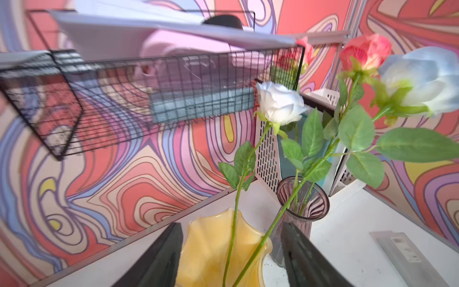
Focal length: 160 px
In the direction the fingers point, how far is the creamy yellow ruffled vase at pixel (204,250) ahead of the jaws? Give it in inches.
approx. 3.9 in
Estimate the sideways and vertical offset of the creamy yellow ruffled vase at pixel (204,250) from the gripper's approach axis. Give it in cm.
left by 4.2 cm, down by 18.5 cm
